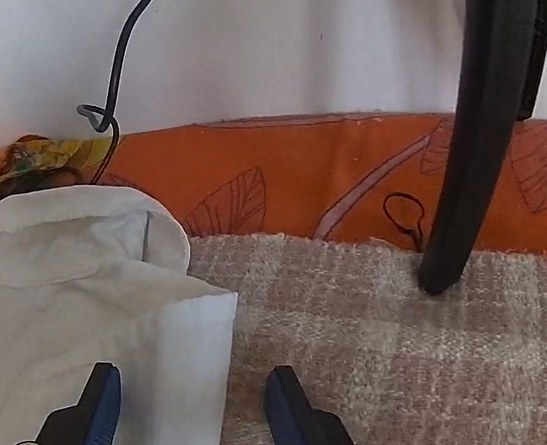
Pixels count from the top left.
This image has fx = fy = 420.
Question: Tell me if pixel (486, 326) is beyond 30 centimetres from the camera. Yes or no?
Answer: No.

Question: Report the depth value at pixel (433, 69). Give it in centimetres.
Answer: ~14 centimetres.

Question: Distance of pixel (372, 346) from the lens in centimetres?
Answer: ~12 centimetres.

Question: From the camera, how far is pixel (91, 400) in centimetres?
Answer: ~9 centimetres.

